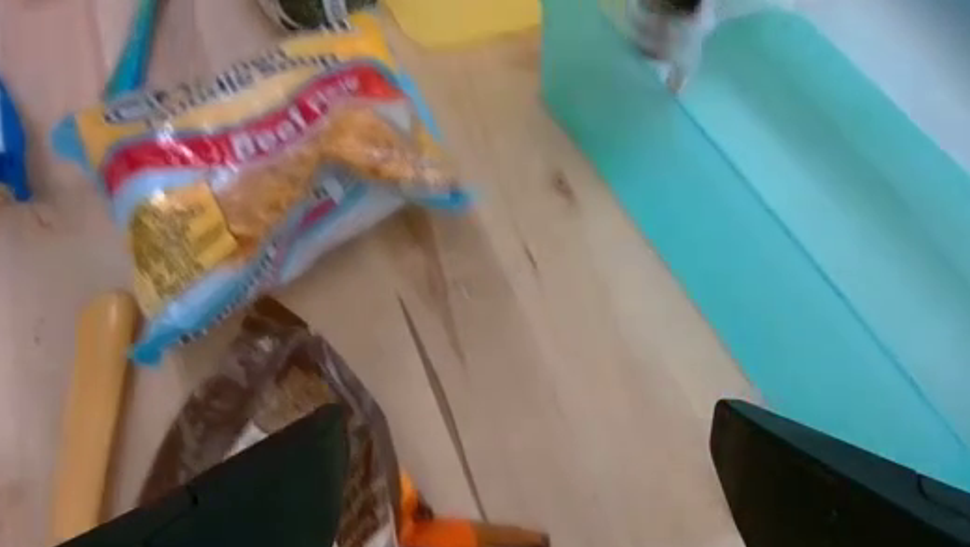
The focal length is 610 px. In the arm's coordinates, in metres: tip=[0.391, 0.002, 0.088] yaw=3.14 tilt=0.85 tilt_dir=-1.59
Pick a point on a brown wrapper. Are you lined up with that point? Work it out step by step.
Brown wrapper: at (364, 532)
Going straight down, the gripper lands at: (517, 522)
Offset right in the picture ≈ -0.041 m
Offset up in the picture ≈ -0.009 m
Picture right, in the arm's axes = (cos(yaw), sin(yaw)) = (cos(3.14), sin(3.14)) = (-1.000, 0.002)
Picture up, in the arm's axes = (-sin(yaw), cos(yaw)) = (-0.002, -1.000)
Move = offset right × picture right + offset up × picture up = -0.041 × (-1.000, 0.002) + (-0.009) × (-0.002, -1.000) = (0.041, 0.009) m
Target = tip + move = (0.391, 0.002) + (0.041, 0.009) = (0.432, 0.011) m
Distance to move = √(0.041² + 0.009²) = 0.042 m
Lined up (within 0.02 m)? 0.042 ≥ 0.02, so no
